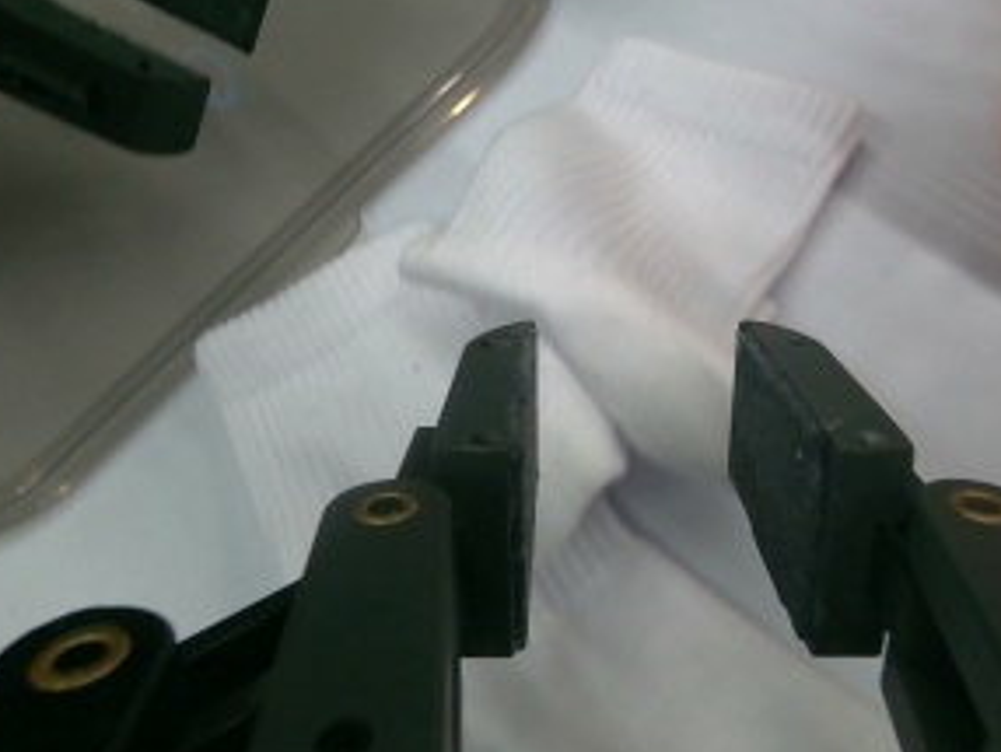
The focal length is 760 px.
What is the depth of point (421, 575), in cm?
6.2
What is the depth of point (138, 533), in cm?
18.4
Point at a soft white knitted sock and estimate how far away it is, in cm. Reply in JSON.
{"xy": [635, 215], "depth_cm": 17.3}
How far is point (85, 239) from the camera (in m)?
0.225
